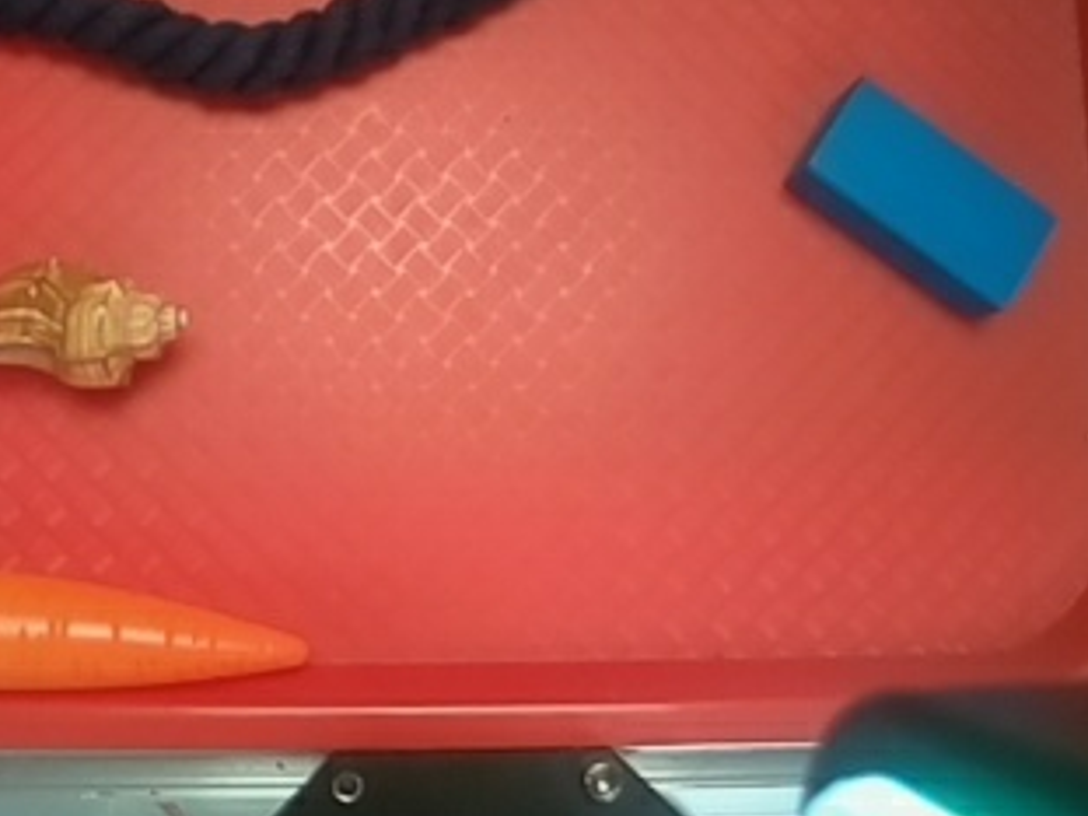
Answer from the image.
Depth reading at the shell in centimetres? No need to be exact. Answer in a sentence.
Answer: In this image, the depth of the shell is roughly 26cm.
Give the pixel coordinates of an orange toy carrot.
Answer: 78,632
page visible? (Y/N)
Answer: N.
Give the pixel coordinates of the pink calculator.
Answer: I'd need a view that shows the pink calculator, and this one doesn't.
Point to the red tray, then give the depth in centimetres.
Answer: 481,446, 29cm
